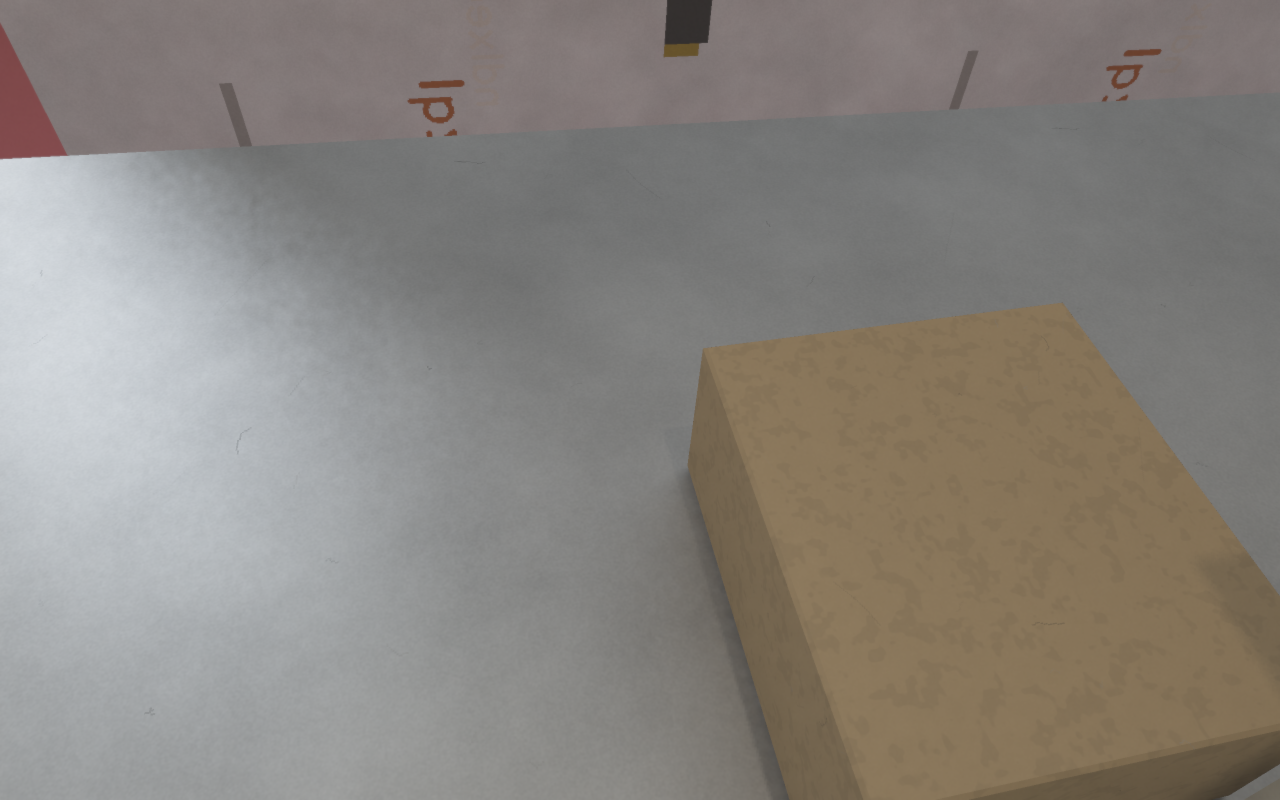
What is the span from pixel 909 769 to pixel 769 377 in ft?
0.263

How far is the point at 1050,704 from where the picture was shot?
145mm

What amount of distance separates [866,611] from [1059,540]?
4.0 centimetres

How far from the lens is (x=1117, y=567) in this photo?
0.162 meters

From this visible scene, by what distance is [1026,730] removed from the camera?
14.2 centimetres

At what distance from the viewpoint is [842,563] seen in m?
0.160

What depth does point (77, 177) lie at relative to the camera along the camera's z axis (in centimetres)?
29.2

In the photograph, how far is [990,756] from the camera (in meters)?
0.139

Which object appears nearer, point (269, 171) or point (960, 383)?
point (960, 383)

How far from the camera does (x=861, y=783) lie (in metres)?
0.136

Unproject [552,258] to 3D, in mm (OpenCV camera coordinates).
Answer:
(-26, -43, 275)

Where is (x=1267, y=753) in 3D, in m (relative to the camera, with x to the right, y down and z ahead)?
(0.107, 0.060, 0.156)

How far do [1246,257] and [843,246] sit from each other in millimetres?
129

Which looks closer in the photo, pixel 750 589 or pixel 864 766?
pixel 864 766

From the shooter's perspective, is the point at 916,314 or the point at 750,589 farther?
the point at 916,314

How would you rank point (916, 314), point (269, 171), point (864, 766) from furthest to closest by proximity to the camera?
1. point (269, 171)
2. point (916, 314)
3. point (864, 766)

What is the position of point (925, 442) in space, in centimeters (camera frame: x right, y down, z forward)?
(5.6, 0.8, 17.9)

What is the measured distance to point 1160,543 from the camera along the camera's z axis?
16.5 centimetres

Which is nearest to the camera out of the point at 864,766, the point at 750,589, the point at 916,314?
the point at 864,766

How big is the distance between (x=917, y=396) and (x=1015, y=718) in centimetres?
6.7

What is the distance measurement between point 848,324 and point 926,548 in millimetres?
110

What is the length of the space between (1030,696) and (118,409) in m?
0.216

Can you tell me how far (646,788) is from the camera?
175 mm
